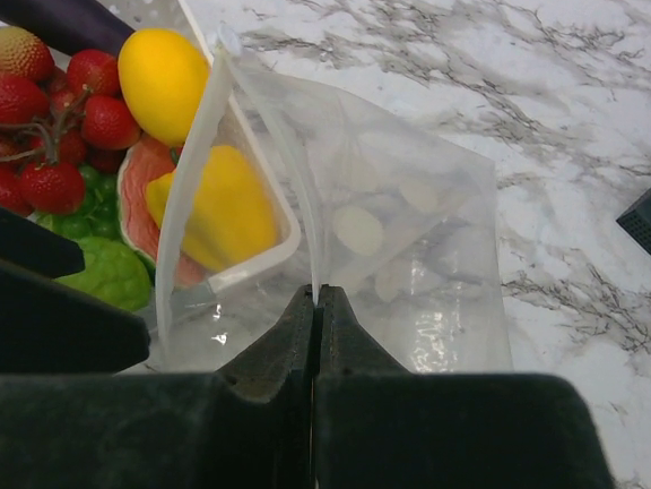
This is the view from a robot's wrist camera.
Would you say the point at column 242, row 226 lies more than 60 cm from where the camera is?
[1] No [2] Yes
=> 1
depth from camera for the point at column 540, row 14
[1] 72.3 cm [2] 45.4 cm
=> 2
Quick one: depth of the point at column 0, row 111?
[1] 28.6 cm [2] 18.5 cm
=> 1
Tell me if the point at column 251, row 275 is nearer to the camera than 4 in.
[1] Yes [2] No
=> 2
